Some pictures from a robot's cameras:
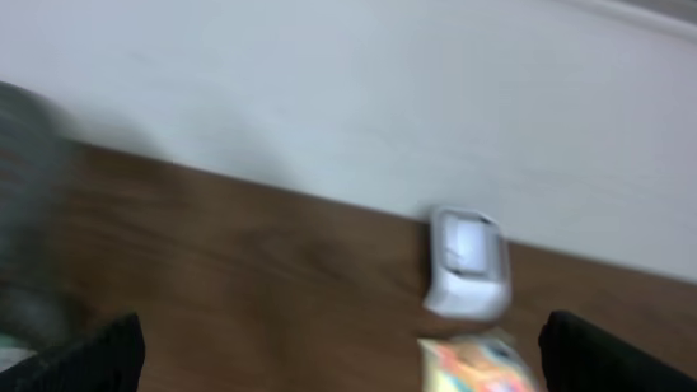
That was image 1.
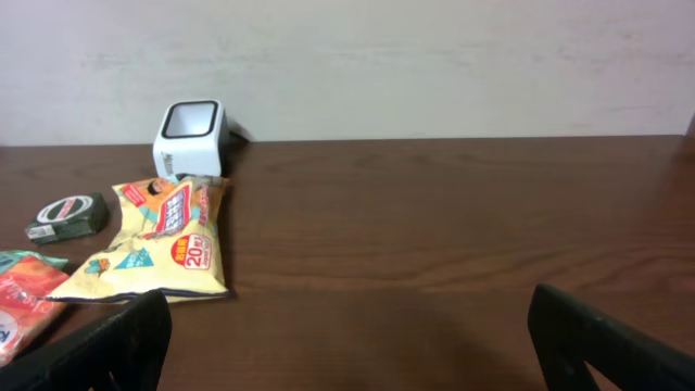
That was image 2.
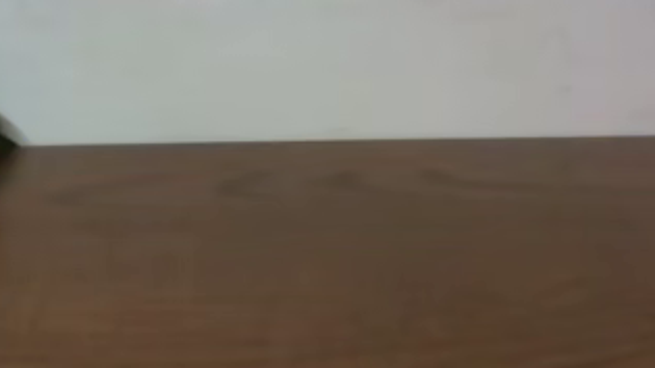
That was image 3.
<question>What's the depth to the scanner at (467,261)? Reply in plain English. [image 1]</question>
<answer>Close to 532 mm.</answer>
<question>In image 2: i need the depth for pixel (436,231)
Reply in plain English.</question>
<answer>382 mm, roughly.</answer>
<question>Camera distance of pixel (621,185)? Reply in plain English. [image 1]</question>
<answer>Somewhere near 566 mm.</answer>
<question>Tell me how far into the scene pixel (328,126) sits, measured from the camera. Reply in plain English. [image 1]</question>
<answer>Around 527 mm.</answer>
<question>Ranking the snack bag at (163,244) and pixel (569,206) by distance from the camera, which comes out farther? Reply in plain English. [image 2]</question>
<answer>It would be pixel (569,206).</answer>
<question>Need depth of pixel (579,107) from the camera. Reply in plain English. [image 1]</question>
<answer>It's 484 mm away.</answer>
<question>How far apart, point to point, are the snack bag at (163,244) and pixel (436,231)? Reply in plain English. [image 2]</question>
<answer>Straight line: 269 mm.</answer>
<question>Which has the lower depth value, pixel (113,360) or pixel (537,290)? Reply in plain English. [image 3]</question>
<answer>It's pixel (113,360).</answer>
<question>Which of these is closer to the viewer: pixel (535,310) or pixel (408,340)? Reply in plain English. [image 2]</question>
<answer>Should be pixel (535,310).</answer>
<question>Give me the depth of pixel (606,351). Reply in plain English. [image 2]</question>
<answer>67 mm.</answer>
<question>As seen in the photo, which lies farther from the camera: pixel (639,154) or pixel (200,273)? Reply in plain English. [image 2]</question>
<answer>Farther: pixel (639,154)</answer>
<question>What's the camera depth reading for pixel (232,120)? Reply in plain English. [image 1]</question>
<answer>Close to 532 mm.</answer>
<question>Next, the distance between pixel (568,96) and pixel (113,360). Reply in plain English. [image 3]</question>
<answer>Straight line: 477 mm.</answer>
